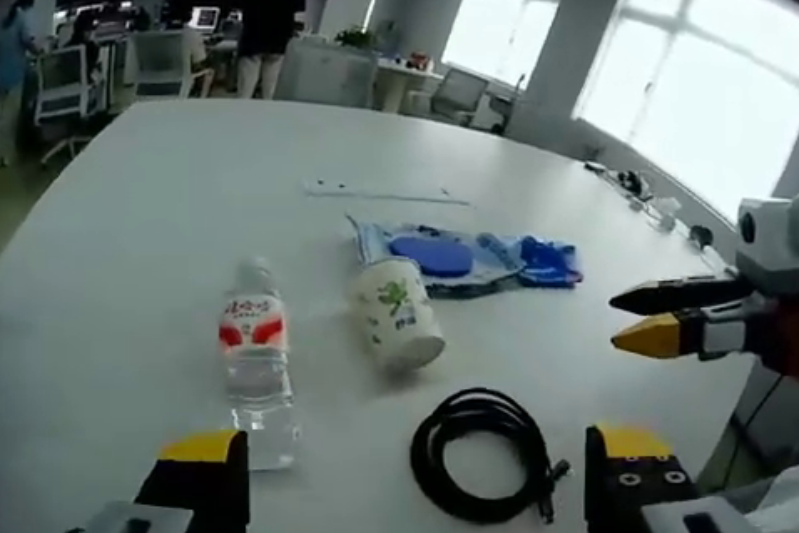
Query: Turning the camera which way, left or right, would fail to move the blue packet @ (549, 261) toward the centre of the frame?
Result: Left
Query: Suppose one were moved onto the camera's line of sight to the other, both keeping their distances. Which of the blue disc @ (440, 253) or the paper cup @ (398, 311) would do the blocking?
Result: The paper cup
Query: If the blue packet @ (549, 261) were mistakenly moved to exactly where the paper cup @ (398, 311) is, would it shift to the left or right?
Result: Left
Query: Is it correct to say that the blue disc @ (440, 253) sits nearer to the camera than the paper cup @ (398, 311)?
Result: No
